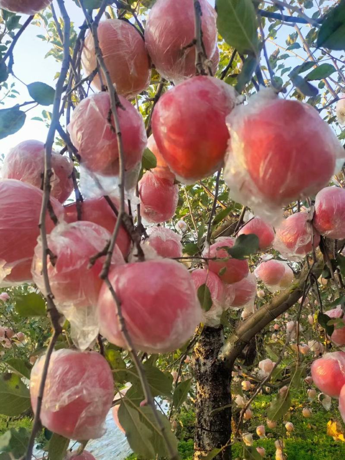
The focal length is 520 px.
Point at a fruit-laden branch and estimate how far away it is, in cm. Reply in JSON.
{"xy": [266, 315], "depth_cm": 155.5}
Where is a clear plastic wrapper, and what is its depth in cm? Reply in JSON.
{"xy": [75, 274], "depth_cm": 54.7}
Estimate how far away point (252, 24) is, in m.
0.547
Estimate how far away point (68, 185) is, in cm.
69.2
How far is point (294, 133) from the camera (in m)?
0.500
